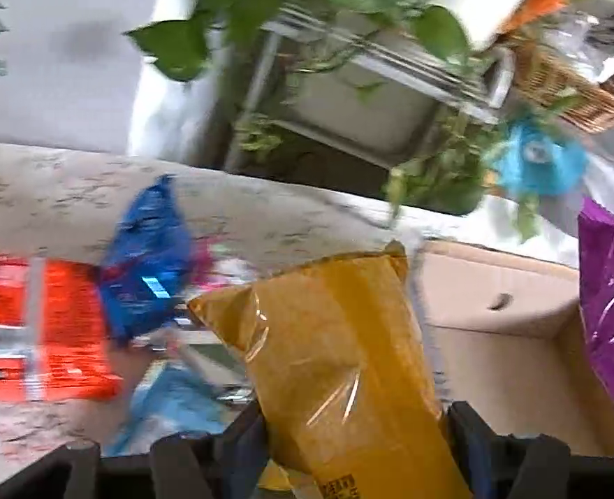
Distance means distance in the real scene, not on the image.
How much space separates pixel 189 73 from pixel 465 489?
33.2cm

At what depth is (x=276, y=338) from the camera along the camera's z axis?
12.8 cm

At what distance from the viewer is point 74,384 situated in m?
0.267

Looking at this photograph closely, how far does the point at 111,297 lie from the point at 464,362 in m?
0.260

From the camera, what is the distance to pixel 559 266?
1.247 ft

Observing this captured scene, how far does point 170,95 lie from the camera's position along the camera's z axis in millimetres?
495

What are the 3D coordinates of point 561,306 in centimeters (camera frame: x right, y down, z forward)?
(21.8, 4.7, 40.7)

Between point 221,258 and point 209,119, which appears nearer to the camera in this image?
point 221,258

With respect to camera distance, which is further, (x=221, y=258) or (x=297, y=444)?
(x=221, y=258)

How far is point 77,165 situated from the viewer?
437 millimetres

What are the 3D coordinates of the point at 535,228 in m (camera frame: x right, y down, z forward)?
(0.258, -0.027, 0.552)

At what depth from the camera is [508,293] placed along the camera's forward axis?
38.7cm

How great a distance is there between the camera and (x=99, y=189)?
1.387 ft

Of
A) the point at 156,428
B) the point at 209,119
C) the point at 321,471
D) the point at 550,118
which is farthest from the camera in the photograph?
the point at 209,119

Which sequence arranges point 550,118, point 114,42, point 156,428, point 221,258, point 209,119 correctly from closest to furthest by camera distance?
point 156,428 → point 221,258 → point 114,42 → point 550,118 → point 209,119

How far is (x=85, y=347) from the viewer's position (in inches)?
10.65

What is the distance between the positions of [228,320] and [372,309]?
0.038 metres

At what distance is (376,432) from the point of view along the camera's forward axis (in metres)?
0.113

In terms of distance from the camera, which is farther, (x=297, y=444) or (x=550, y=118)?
(x=550, y=118)

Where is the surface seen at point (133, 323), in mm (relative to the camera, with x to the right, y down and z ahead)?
(-107, 44, 306)

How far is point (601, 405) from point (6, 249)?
48.2 cm

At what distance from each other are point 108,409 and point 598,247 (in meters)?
0.261

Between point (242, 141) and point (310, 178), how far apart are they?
20.55 inches
